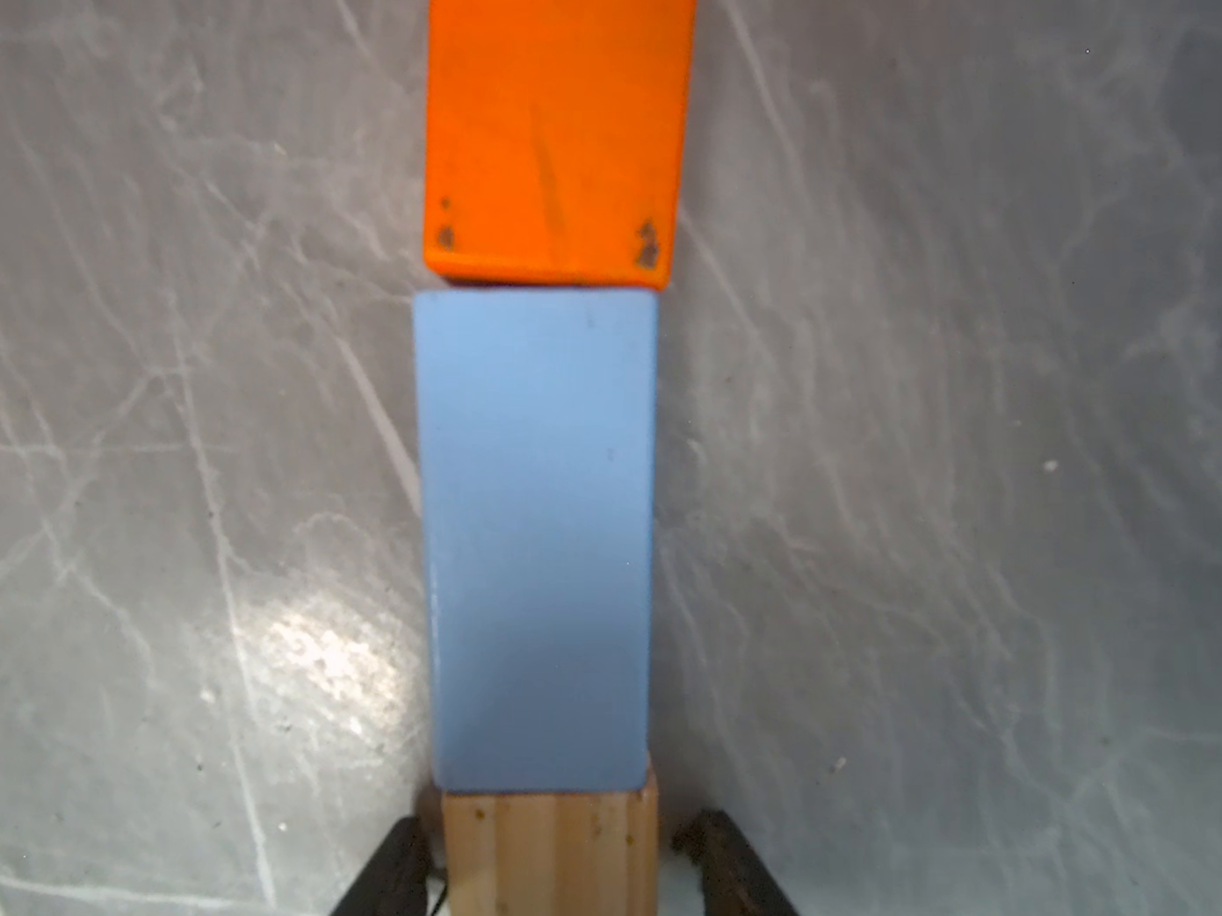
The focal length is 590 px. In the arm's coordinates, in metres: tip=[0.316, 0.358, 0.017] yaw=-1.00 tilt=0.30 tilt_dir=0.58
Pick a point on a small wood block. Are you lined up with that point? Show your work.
Small wood block: pixel (554, 892)
Spot straight below the gripper: (570, 849)
Offset right in the image ≈ -0.001 m
Offset up in the image ≈ 0.003 m
Image right, in the arm's axes = (cos(yaw), sin(yaw)) = (cos(-1.00), sin(-1.00)) = (0.540, -0.841)
Image up, in the arm's axes = (-sin(yaw), cos(yaw)) = (0.841, 0.540)
Move = offset right × image right + offset up × image up = -0.001 × (0.540, -0.841) + 0.003 × (0.841, 0.540) = (0.002, 0.002) m
Target = tip + move = (0.316, 0.358) + (0.002, 0.002) = (0.318, 0.360) m
Distance to move = √(0.002² + 0.002²) = 0.003 m
Lined up (within 0.02 m)? 0.003 < 0.02, so yes
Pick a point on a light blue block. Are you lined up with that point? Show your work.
Light blue block: pixel (538, 545)
Spot straight below the gripper: (570, 849)
Offset right in the image ≈ -0.004 m
Offset up in the image ≈ 0.050 m
Image right, in the arm's axes = (cos(yaw), sin(yaw)) = (cos(-1.00), sin(-1.00)) = (0.540, -0.841)
Image up, in the arm's axes = (-sin(yaw), cos(yaw)) = (0.841, 0.540)
Move = offset right × image right + offset up × image up = -0.004 × (0.540, -0.841) + 0.050 × (0.841, 0.540) = (0.040, 0.030) m
Target = tip + move = (0.316, 0.358) + (0.040, 0.030) = (0.356, 0.388) m
Distance to move = √(0.040² + 0.030²) = 0.050 m
Lined up (within 0.02 m)? 0.050 ≥ 0.02, so no
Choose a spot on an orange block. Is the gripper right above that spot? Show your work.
Orange block: pixel (554, 135)
Spot straight below the gripper: (570, 849)
Offset right in the image ≈ -0.002 m
Offset up in the image ≈ 0.093 m
Image right, in the arm's axes = (cos(yaw), sin(yaw)) = (cos(-1.00), sin(-1.00)) = (0.540, -0.841)
Image up, in the arm's axes = (-sin(yaw), cos(yaw)) = (0.841, 0.540)
Move = offset right × image right + offset up × image up = -0.002 × (0.540, -0.841) + 0.093 × (0.841, 0.540) = (0.077, 0.052) m
Target = tip + move = (0.316, 0.358) + (0.077, 0.052) = (0.393, 0.410) m
Distance to move = √(0.077² + 0.052²) = 0.093 m
Lined up (within 0.02 m)? 0.093 ≥ 0.02, so no
